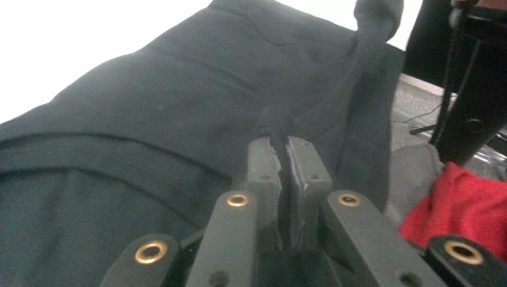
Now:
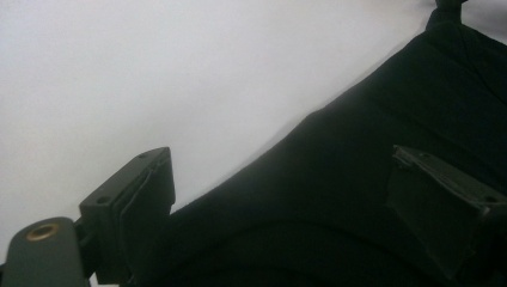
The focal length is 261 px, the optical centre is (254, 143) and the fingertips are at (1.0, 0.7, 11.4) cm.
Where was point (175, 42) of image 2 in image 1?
out of view
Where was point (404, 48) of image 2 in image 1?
[193, 14]
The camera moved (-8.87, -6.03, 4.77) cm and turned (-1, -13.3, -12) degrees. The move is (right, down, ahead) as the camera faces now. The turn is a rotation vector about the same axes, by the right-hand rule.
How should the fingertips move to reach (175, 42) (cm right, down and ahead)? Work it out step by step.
Same point in image 1: out of view, so can't triangulate
Depth ≈ 21.5 cm
Right of the camera = (x - centre x) * depth / focal length = (175 - 254) * 21.5 / 261 = -6.5 cm
Down from the camera = (y - centre y) * depth / focal length = (42 - 143) * 21.5 / 261 = -8.3 cm
Offset = (right, down, depth) - fingertips = (-6.5, -8.3, 21.5) - (1.0, 0.7, 11.4) = (-7.5, -9.0, 10.1) cm
Would the fingertips close on that exact spot? no
